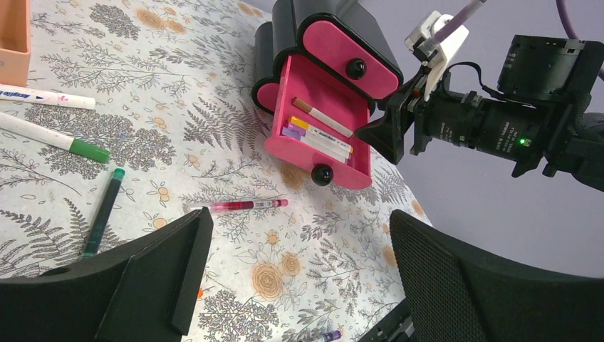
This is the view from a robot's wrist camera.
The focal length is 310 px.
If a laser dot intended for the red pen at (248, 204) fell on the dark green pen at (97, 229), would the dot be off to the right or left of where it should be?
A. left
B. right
A.

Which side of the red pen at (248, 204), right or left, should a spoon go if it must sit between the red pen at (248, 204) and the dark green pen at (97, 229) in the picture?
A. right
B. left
B.

